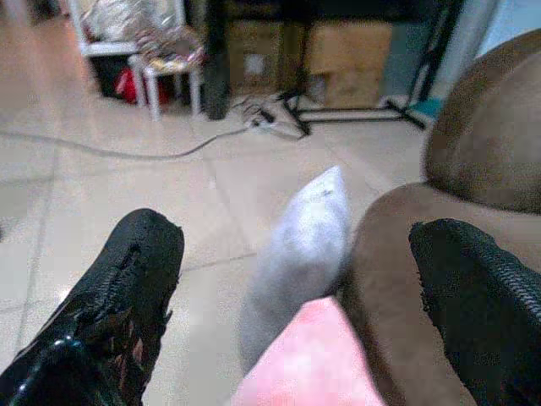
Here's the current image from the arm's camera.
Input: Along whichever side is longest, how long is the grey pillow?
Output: 401 mm
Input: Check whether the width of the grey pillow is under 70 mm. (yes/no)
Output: no
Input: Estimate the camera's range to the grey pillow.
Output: 481 mm
